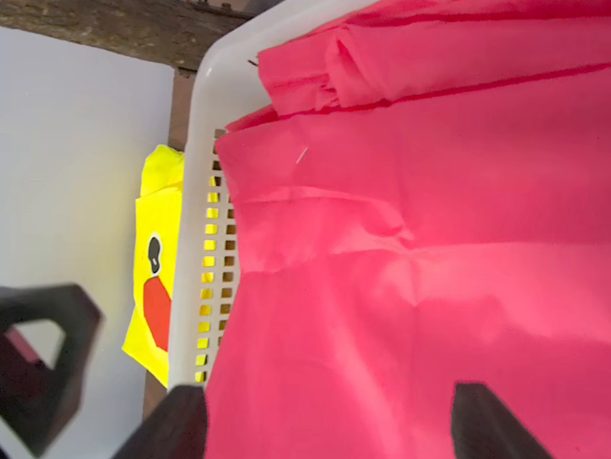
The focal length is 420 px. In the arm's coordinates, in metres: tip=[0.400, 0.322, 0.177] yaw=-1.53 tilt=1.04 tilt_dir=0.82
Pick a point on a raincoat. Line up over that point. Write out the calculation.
Raincoat: pixel (568, 248)
Where the gripper would land: (495, 363)
Offset right in the image: about 0.024 m
Offset up in the image: about 0.036 m
Image right, in the arm's axes = (cos(yaw), sin(yaw)) = (cos(-1.53), sin(-1.53)) = (0.041, -0.999)
Image up, in the arm's axes = (-sin(yaw), cos(yaw)) = (0.999, 0.041)
Move = offset right * image right + offset up * image up = 0.024 * (0.041, -0.999) + 0.036 * (0.999, 0.041) = (0.037, -0.022) m
Target = tip + move = (0.400, 0.322) + (0.037, -0.022) = (0.437, 0.300) m
Distance to move = sqrt(0.037^2 + (-0.022)^2) = 0.043 m
Lined up before the move (within 0.02 m)? 0.043 >= 0.02, so no
